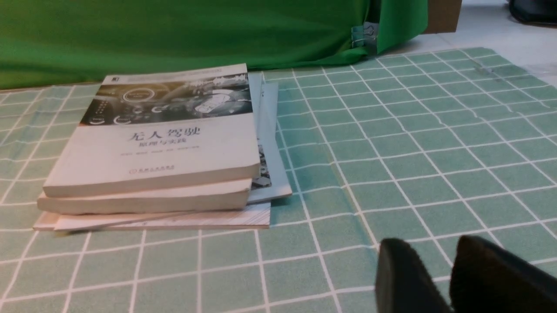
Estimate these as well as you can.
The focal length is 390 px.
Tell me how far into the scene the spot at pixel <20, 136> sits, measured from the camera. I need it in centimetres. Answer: 49.8 centimetres
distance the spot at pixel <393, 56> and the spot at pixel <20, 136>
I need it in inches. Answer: 21.8 inches
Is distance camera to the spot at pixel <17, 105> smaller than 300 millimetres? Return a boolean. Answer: false
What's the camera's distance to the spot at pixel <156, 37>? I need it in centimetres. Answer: 58.3 centimetres
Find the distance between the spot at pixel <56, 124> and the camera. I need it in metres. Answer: 0.520 metres
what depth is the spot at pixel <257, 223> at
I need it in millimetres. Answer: 337 millimetres
